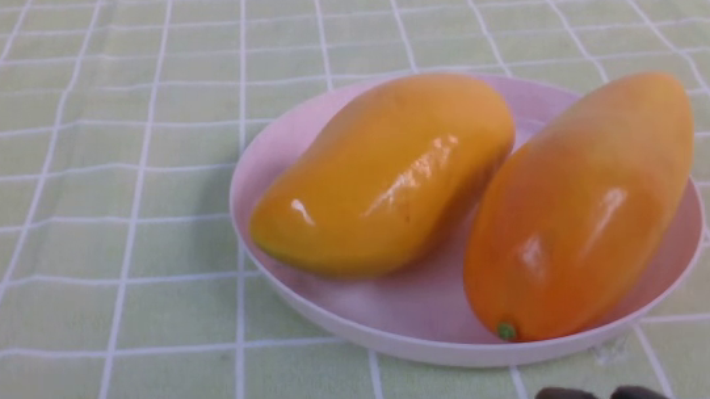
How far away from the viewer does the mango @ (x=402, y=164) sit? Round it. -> 28 centimeters
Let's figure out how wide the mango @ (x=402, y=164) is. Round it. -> 6 centimeters
